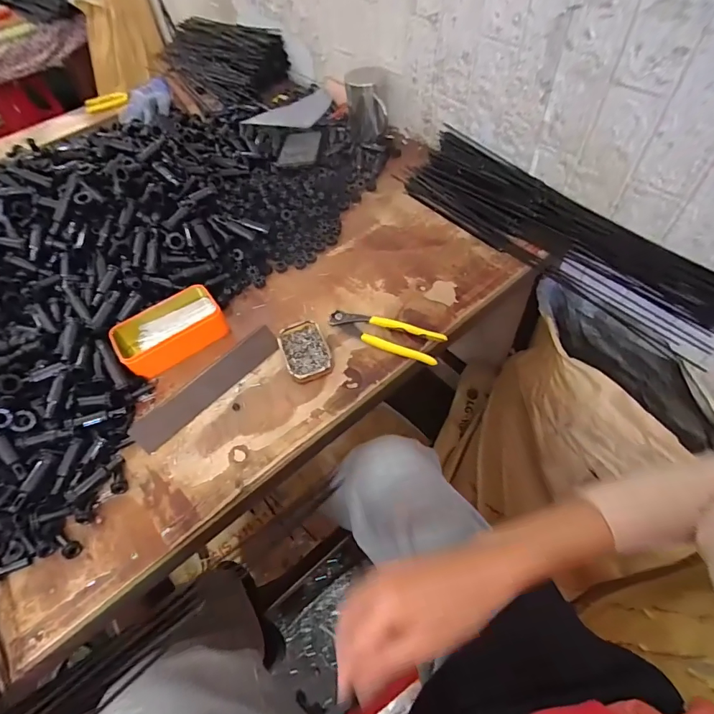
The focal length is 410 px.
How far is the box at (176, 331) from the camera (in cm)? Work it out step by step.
Edges: (119, 360), (220, 307)
Real size parallel to the image plane ~ 16.5 cm
Size in pixels = sqrt((220 - 119)**2 + (360 - 307)**2) = 114 px
Distance = focal length * real size / size in pixels = 410 * 16.5 / 114 = 59.3 cm
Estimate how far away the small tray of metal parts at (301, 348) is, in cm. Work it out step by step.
Edges: (295, 324), (316, 378)
Real size parallel to the image plane ~ 8.0 cm
Size in pixels = sqrt((316 - 295)**2 + (378 - 324)**2) = 58 px
Distance = focal length * real size / size in pixels = 410 * 8.0 / 58 = 56.6 cm
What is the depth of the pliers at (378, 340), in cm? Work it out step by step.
Edges: (329, 324), (435, 358)
Real size parallel to the image plane ~ 15.4 cm
Size in pixels = sqrt((435 - 329)**2 + (358 - 324)**2) = 111 px
Distance = focal length * real size / size in pixels = 410 * 15.4 / 111 = 56.9 cm
